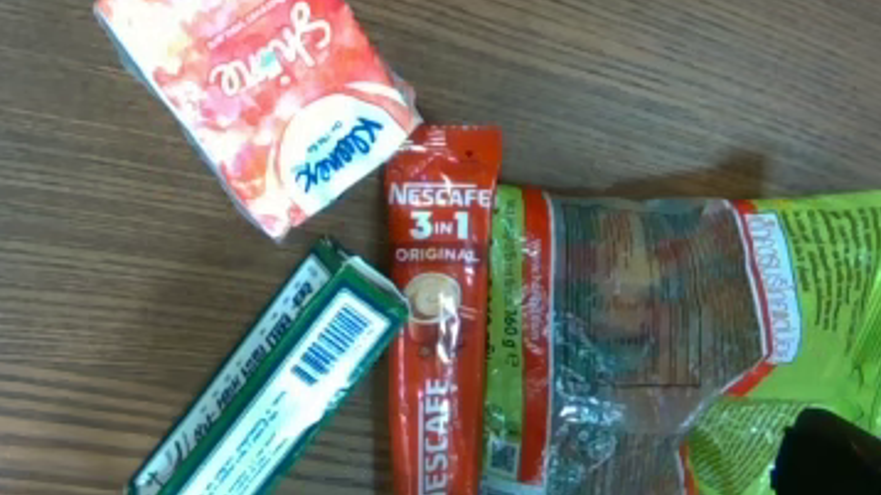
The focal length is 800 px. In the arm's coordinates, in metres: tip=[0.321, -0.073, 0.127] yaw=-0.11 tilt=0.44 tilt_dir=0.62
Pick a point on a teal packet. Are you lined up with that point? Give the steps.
Teal packet: pixel (330, 318)
Going straight down, the gripper lands at: (217, 210)
Offset right in the picture ≈ 0.025 m
Offset up in the picture ≈ -0.023 m
Picture right, in the arm's axes = (cos(yaw), sin(yaw)) = (cos(-0.11), sin(-0.11)) = (0.994, -0.110)
Picture up, in the arm's axes = (-sin(yaw), cos(yaw)) = (0.110, 0.994)
Move = offset right · picture right + offset up · picture up = 0.025 · (0.994, -0.110) + (-0.023) · (0.110, 0.994) = (0.022, -0.026) m
New position = tip + move = (0.321, -0.073) + (0.022, -0.026) = (0.343, -0.099) m
Distance to move = √(0.022² + (-0.026)²) = 0.034 m
Lined up (within 0.02 m)? 0.034 ≥ 0.02, so no
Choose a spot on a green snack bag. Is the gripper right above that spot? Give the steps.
Green snack bag: pixel (845, 247)
Going straight down, the gripper lands at: (217, 210)
Offset right in the picture ≈ 0.197 m
Offset up in the picture ≈ -0.016 m
Picture right, in the arm's axes = (cos(yaw), sin(yaw)) = (cos(-0.11), sin(-0.11)) = (0.994, -0.110)
Picture up, in the arm's axes = (-sin(yaw), cos(yaw)) = (0.110, 0.994)
Move = offset right · picture right + offset up · picture up = 0.197 · (0.994, -0.110) + (-0.016) · (0.110, 0.994) = (0.194, -0.038) m
New position = tip + move = (0.321, -0.073) + (0.194, -0.038) = (0.515, -0.111) m
Distance to move = √(0.194² + (-0.038)²) = 0.198 m
Lined up (within 0.02 m)? 0.198 ≥ 0.02, so no
